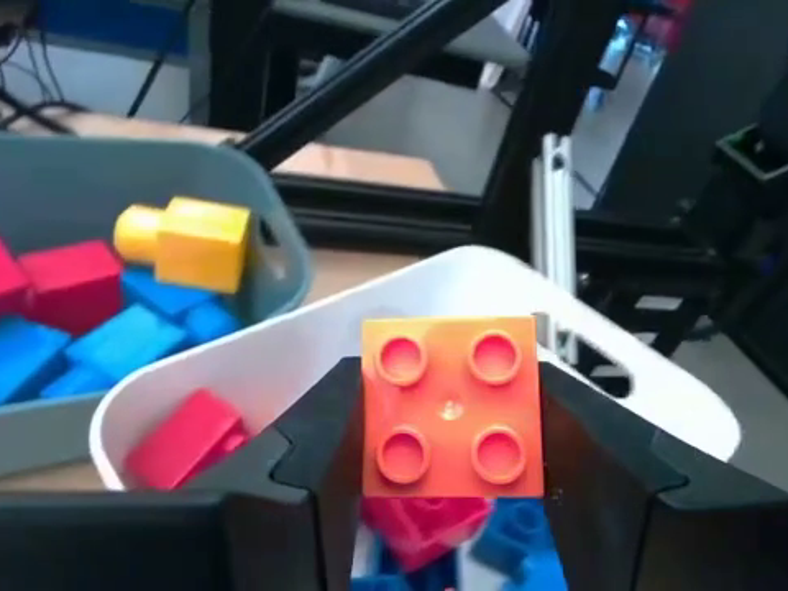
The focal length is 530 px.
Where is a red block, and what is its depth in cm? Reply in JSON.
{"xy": [73, 271], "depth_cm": 24.2}
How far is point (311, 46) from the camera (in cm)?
68.2
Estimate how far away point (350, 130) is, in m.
2.69
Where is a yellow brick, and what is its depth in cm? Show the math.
Position in the image: (204, 229)
Opposite edges: (157, 236), (244, 252)
Size in pixels = sqrt((244 - 157)^2 + (252 - 236)^2) = 88 px
Physical size: about 4.0 cm
Distance = focal length * physical size / size in pixels = 530 * 4.0 / 88 = 24.1 cm
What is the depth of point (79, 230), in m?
0.27
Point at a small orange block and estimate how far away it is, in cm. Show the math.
Position in the image: (452, 411)
Opposite edges: (451, 320), (453, 497)
Size in pixels = sqrt((453 - 451)^2 + (497 - 320)^2) = 177 px
Physical size: about 3.1 cm
Distance = focal length * physical size / size in pixels = 530 * 3.1 / 177 = 9.3 cm
